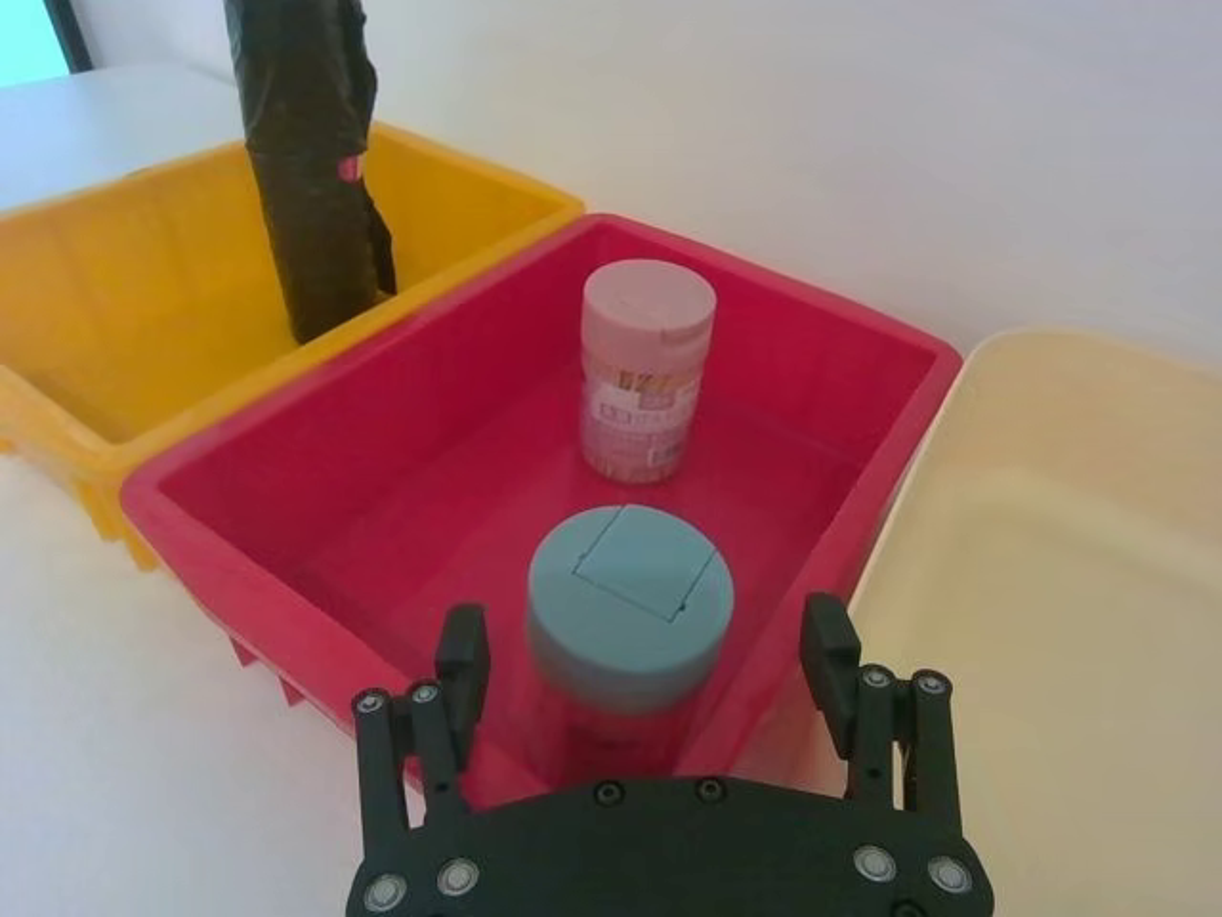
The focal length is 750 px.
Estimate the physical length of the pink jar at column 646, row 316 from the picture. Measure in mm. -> Probably 88 millimetres.
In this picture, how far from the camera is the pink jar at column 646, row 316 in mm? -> About 265 millimetres.
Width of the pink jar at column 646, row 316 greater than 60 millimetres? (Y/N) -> N.
